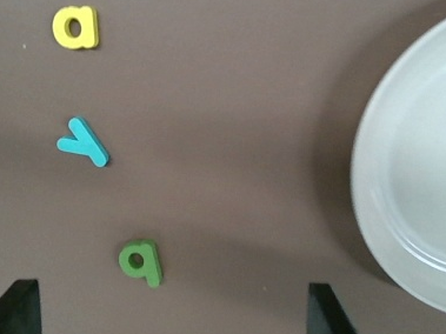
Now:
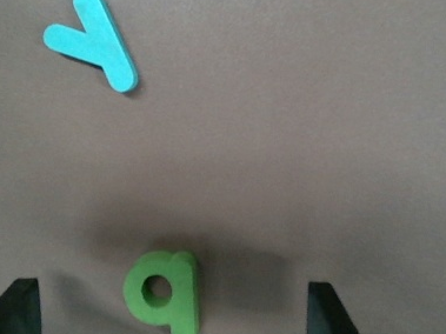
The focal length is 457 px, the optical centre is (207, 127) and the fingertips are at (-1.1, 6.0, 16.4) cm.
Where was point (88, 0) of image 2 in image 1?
[77, 124]
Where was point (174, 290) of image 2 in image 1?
[145, 259]
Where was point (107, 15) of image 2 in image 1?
[88, 131]
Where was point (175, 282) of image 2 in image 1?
[144, 255]
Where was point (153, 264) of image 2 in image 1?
[132, 247]
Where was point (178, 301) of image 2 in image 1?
[147, 265]
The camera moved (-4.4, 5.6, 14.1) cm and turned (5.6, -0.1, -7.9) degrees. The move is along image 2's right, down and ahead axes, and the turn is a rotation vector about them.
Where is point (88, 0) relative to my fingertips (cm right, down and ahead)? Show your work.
Same point in image 1: (77, 124)
Lens distortion: small
With the camera's turn undone = (77, 124) rotated by (-5.6, 0.1, 7.9) degrees = (76, 151)
Disparity in y = 151 - 0 = 151 px
Pixels from centre = 151 - 127 = 24 px
Depth = (focal length · move down - pixels from centre · move ahead) / disparity = (457 · 5.6 - 24 · 14.1) / 151 = (2559.2 - 338.4) / 151 = 2220.8 / 151 = 14.7 cm
Right of the camera = (x - centre x) · depth / focal length = (88 - 207) · 14.7 / 457 = -3.8 cm
Down from the camera = (y - centre y) · depth / focal length = (0 - 127) · 14.7 / 457 = -4.1 cm
From the fingertips = (right, down, depth) - fingertips = (-3.8, -4.1, 14.7) - (-1.1, 6.0, 16.4) = (-2.7, -10.1, -1.7) cm
Between the fingers? no
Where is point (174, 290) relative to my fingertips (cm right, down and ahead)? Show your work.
Same point in image 1: (145, 259)
Lens distortion: small
With the camera's turn undone = (145, 259) rotated by (-5.6, 0.1, 7.9) degrees = (123, 299)
Disparity in x = 123 - 174 = -51 px
Pixels from centre = 123 - 207 = -84 px
Depth = (focal length · move right - pixels from centre · move ahead) / disparity = (457 · (-4.4) - (-84) · 14.1) / (-51) = (-2010.8 - (-1184.4)) / (-51) = -826.4 / (-51) = 16.2 cm
Right of the camera = (x - centre x) · depth / focal length = (174 - 207) · 16.2 / 457 = -1.2 cm
Down from the camera = (y - centre y) · depth / focal length = (290 - 127) · 16.2 / 457 = 5.8 cm
From the fingertips = (right, down, depth) - fingertips = (-1.2, 5.8, 16.2) - (-1.1, 6.0, 16.4) = (-0.1, -0.2, -0.2) cm
Between the fingers? yes
